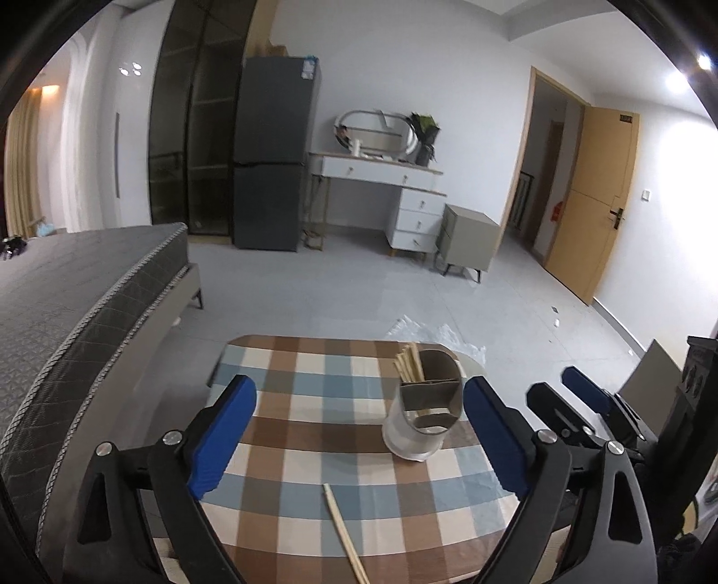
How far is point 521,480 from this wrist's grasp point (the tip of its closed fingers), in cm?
8.7

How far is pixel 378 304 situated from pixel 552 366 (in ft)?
3.491

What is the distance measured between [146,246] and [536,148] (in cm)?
470.1

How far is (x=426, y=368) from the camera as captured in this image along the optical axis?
43.8cm

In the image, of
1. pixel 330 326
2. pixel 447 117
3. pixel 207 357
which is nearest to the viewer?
pixel 207 357

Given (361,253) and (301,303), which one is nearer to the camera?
(301,303)

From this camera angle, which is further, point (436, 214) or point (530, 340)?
point (436, 214)

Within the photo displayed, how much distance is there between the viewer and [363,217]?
2.379m

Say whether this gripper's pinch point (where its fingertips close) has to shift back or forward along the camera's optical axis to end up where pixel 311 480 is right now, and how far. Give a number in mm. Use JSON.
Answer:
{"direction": "forward", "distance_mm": 253}

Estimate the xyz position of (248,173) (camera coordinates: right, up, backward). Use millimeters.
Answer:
(-720, 879, -1574)

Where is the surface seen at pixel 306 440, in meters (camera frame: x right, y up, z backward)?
(-0.091, -0.237, -0.447)

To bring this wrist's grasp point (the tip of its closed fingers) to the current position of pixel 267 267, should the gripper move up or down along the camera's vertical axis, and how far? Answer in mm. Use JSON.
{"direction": "up", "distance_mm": 285}

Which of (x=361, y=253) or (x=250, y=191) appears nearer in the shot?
(x=250, y=191)

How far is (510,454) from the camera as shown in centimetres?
7.4

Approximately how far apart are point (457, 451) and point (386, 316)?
101.7cm

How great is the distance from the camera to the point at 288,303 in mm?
1423

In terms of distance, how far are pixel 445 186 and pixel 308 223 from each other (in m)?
1.221

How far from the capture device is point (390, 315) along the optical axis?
1460mm

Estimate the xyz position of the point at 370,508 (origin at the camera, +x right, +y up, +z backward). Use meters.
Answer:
(0.020, -0.317, -0.352)

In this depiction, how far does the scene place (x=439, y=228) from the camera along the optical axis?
1991mm

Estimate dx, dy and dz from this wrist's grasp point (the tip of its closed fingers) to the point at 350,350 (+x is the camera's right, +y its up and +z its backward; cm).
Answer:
(-1.8, -7.0, -53.9)

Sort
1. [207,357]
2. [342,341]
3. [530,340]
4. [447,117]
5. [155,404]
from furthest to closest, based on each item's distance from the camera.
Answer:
[447,117] > [530,340] > [207,357] > [155,404] > [342,341]

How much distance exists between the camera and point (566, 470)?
0.055 m

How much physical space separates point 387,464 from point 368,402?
0.144 metres

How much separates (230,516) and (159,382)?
0.781 metres

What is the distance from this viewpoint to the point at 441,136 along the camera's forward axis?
191.9 centimetres

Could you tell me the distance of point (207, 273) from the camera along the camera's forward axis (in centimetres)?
154.7
